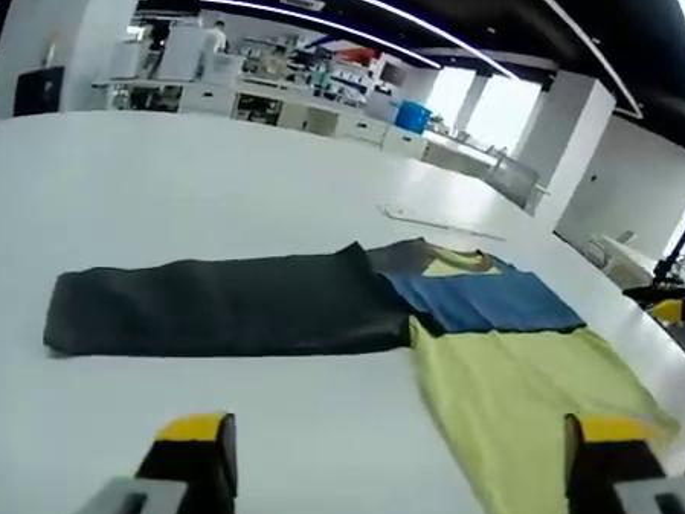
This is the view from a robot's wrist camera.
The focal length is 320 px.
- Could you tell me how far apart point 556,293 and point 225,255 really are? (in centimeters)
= 53
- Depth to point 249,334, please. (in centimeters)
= 23
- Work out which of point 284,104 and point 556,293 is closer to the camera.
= point 556,293
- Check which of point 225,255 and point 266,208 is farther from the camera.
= point 266,208
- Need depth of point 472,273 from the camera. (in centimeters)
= 42
